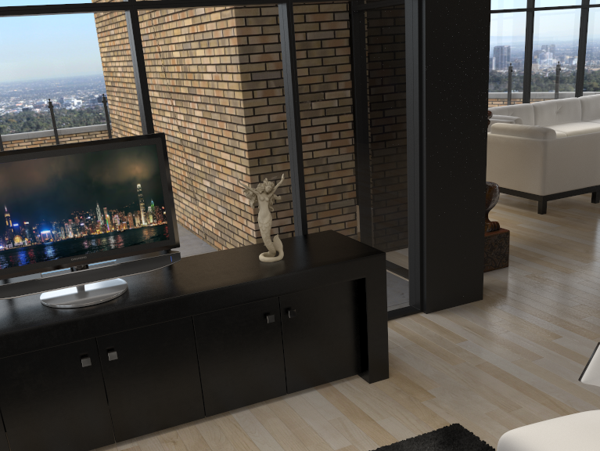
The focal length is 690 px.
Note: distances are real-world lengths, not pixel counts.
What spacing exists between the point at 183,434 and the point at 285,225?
145 centimetres

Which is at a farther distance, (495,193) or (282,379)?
(495,193)

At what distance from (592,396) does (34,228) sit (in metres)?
2.86

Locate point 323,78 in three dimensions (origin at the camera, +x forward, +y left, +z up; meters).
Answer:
(4.18, -0.14, 0.85)

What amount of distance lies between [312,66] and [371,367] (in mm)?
1760

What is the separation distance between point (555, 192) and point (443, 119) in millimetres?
3207

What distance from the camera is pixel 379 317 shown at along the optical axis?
12.2 feet

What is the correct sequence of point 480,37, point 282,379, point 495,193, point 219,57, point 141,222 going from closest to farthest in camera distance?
point 141,222, point 282,379, point 219,57, point 480,37, point 495,193

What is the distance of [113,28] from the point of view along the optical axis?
3.63m

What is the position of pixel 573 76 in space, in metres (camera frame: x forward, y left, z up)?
(10.22, -3.92, 2.12)

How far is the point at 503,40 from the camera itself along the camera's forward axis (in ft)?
31.4

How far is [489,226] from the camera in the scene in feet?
18.0

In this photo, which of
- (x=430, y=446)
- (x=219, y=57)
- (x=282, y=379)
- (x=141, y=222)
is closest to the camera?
(x=430, y=446)

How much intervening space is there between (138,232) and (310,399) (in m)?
1.27

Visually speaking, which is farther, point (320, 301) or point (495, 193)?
point (495, 193)

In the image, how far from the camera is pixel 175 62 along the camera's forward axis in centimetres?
379

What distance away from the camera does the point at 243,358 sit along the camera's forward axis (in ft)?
11.5

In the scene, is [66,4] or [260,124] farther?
[260,124]

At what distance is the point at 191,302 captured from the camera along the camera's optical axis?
10.6ft

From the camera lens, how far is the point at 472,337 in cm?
429

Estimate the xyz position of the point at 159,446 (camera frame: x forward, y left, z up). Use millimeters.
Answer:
(3286, 691, -1079)

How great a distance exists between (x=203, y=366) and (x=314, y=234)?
43.6 inches

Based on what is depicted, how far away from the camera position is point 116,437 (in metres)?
3.29
